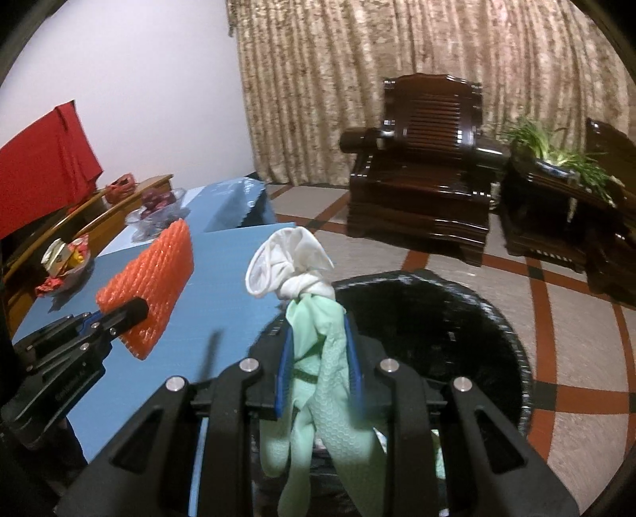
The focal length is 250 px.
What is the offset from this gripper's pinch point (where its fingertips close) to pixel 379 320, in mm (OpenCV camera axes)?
(92, 56, 232)

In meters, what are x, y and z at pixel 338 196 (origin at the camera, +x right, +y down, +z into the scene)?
(0.167, -0.546, 2.019)

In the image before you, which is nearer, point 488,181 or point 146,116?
point 488,181

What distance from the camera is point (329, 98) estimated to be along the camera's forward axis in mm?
1787

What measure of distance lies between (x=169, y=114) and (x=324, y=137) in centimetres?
143.4

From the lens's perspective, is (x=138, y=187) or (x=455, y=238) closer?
(x=455, y=238)

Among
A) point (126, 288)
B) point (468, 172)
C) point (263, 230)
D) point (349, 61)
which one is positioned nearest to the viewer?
point (126, 288)

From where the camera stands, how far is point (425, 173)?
1.253 meters

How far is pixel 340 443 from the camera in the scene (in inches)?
3.26

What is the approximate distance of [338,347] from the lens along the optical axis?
108 mm

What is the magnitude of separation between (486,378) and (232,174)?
2607mm

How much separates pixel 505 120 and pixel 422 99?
611 mm

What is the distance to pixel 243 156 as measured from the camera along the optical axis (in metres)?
2.398

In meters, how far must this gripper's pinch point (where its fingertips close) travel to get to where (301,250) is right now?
0.043

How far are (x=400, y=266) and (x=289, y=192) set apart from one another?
4.814 feet

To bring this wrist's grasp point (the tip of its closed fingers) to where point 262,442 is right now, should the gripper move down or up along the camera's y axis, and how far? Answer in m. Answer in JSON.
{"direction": "down", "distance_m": 0.045}

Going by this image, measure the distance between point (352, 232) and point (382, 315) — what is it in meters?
1.133

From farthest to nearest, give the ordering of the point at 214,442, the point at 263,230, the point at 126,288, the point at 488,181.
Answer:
the point at 488,181 > the point at 263,230 > the point at 126,288 > the point at 214,442

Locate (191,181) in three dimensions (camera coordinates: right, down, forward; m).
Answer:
(-1.172, -0.725, 1.933)

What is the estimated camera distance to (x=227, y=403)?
58mm

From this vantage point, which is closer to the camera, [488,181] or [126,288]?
[126,288]

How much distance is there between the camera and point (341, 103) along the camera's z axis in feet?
5.811

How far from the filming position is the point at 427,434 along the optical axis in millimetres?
46

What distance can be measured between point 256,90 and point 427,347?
8.743 feet

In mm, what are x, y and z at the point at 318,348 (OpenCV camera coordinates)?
(0, 42, 113)

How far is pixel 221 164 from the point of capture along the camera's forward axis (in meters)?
2.182

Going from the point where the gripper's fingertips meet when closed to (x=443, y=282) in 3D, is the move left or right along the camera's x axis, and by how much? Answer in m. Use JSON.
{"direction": "right", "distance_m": 0.175}
